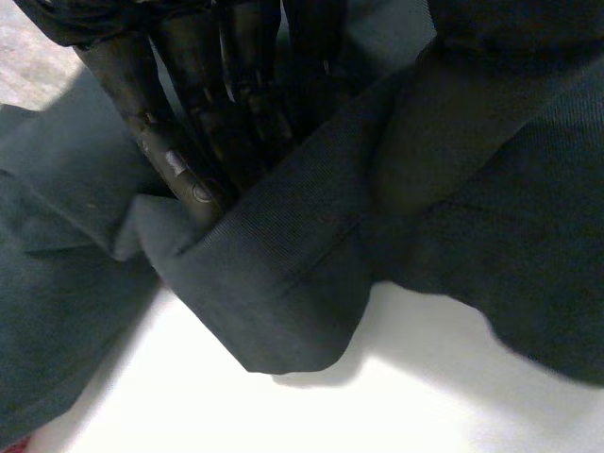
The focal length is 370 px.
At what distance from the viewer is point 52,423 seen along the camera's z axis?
23.4 cm

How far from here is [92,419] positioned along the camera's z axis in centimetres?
21.8

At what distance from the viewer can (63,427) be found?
228 mm

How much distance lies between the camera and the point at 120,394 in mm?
215
